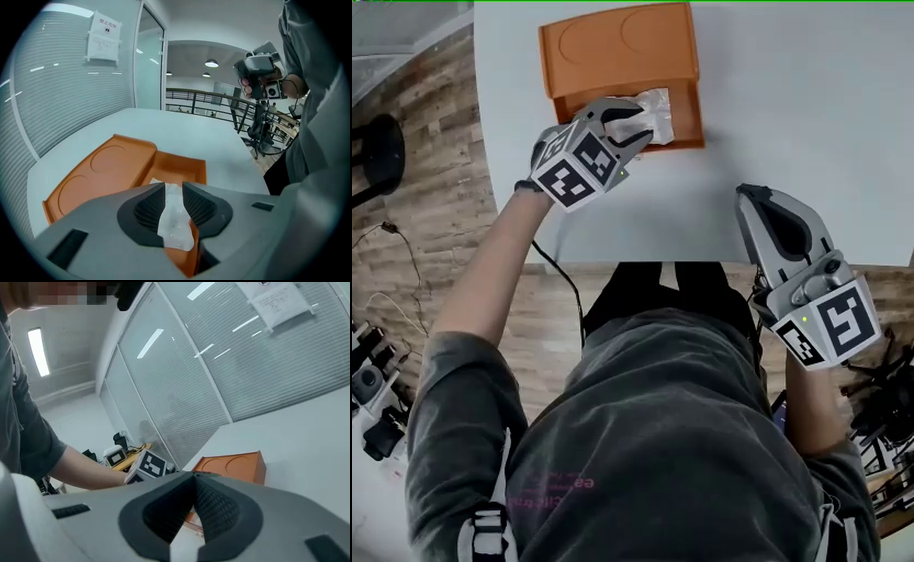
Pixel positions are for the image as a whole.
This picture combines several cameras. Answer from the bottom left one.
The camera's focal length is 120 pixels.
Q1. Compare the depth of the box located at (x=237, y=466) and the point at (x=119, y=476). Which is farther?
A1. The box located at (x=237, y=466).

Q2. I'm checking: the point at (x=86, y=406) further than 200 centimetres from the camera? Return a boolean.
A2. True

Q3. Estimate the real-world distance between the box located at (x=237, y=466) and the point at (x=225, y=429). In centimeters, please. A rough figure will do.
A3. 54 centimetres.

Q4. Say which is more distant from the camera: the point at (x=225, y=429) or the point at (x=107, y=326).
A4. The point at (x=107, y=326).

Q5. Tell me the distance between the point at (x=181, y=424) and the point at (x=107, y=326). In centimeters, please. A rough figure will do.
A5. 210 centimetres.

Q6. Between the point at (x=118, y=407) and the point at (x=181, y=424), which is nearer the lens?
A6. The point at (x=181, y=424).

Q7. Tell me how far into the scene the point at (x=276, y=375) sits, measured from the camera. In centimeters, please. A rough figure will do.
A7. 55 centimetres.

